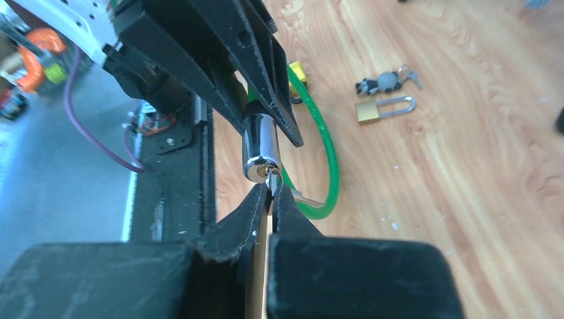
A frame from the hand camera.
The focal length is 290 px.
Prompt: Tell me how far into the scene the dark fob at (x=386, y=81) sits, measured from the camera. [centimetres]
Response: 37.8 centimeters

Prompt: Length of the straight line joining the brass padlock at (x=382, y=108) and the dark fob at (x=386, y=81)? [centimetres]
Response: 3.7 centimeters

Prompt: Measured from the camera, is the brass padlock at (x=382, y=108) farther than the small silver key at (x=269, y=174)?
Response: yes

Prompt: Camera distance of the surface at (x=124, y=107)? [centimetres]
Response: 56.3 centimeters

Prompt: For this image, determine the depth of the surface at (x=351, y=119). [centimetres]
Response: 38.5 centimeters

Prompt: Of the surface at (x=352, y=26) and the surface at (x=286, y=168), which sits deeper in the scene?
Response: the surface at (x=352, y=26)

Prompt: For my depth test, please say which of the surface at (x=371, y=78) and the surface at (x=401, y=160) is the farther object.
Response: the surface at (x=371, y=78)

Prompt: How far away from the viewer does the surface at (x=482, y=123) sit? [centimetres]
Response: 32.6 centimeters

